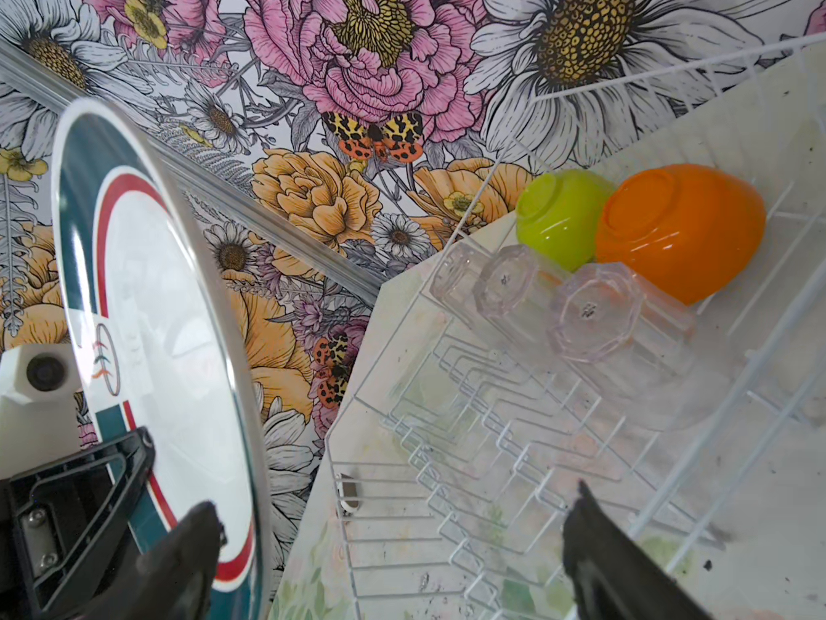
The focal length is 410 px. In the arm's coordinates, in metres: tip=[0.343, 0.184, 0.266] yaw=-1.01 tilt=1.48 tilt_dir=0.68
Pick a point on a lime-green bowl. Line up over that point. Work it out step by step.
Lime-green bowl: pixel (561, 201)
Where the gripper would land: below the picture
Error right in the picture ≈ 0.043 m
Error up in the picture ≈ 0.313 m
Picture right, in the arm's axes = (cos(yaw), sin(yaw)) = (cos(-1.01), sin(-1.01)) = (0.532, -0.847)
Picture up, in the arm's axes = (-sin(yaw), cos(yaw)) = (0.847, 0.532)
Move = error right × picture right + error up × picture up = 0.043 × (0.532, -0.847) + 0.313 × (0.847, 0.532) = (0.288, 0.130) m
Target = tip + move = (0.343, 0.184) + (0.288, 0.130) = (0.631, 0.314) m
Distance to move = √(0.288² + 0.130²) = 0.316 m
Already lined up (within 0.02 m)? 0.316 ≥ 0.02, so no
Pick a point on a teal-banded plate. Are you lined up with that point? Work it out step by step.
Teal-banded plate: pixel (154, 330)
Where the gripper would land: below the picture
Error right in the picture ≈ -0.065 m
Error up in the picture ≈ 0.077 m
Picture right, in the arm's axes = (cos(yaw), sin(yaw)) = (cos(-1.01), sin(-1.01)) = (0.532, -0.847)
Picture up, in the arm's axes = (-sin(yaw), cos(yaw)) = (0.847, 0.532)
Move = error right × picture right + error up × picture up = -0.065 × (0.532, -0.847) + 0.077 × (0.847, 0.532) = (0.031, 0.096) m
Target = tip + move = (0.343, 0.184) + (0.031, 0.096) = (0.374, 0.280) m
Distance to move = √(0.031² + 0.096²) = 0.101 m
Lined up (within 0.02 m)? 0.101 ≥ 0.02, so no
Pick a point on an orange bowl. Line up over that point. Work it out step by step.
Orange bowl: pixel (680, 225)
Where the gripper would land: below the picture
Error right in the picture ≈ 0.091 m
Error up in the picture ≈ 0.198 m
Picture right, in the arm's axes = (cos(yaw), sin(yaw)) = (cos(-1.01), sin(-1.01)) = (0.532, -0.847)
Picture up, in the arm's axes = (-sin(yaw), cos(yaw)) = (0.847, 0.532)
Move = error right × picture right + error up × picture up = 0.091 × (0.532, -0.847) + 0.198 × (0.847, 0.532) = (0.216, 0.028) m
Target = tip + move = (0.343, 0.184) + (0.216, 0.028) = (0.559, 0.212) m
Distance to move = √(0.216² + 0.028²) = 0.218 m
Already lined up (within 0.02 m)? 0.218 ≥ 0.02, so no
